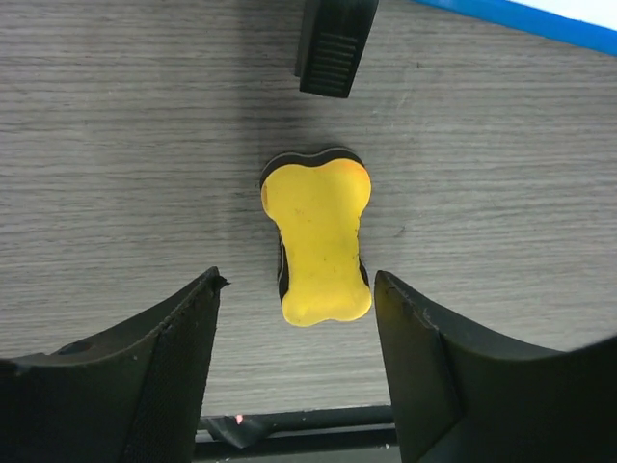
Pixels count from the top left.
nearer of the spot at (318, 181) and the spot at (449, 402)	the spot at (449, 402)
distant one of the spot at (546, 94), the spot at (122, 27)	the spot at (546, 94)
the spot at (449, 402) to the spot at (28, 141) straight line	15.4 centimetres
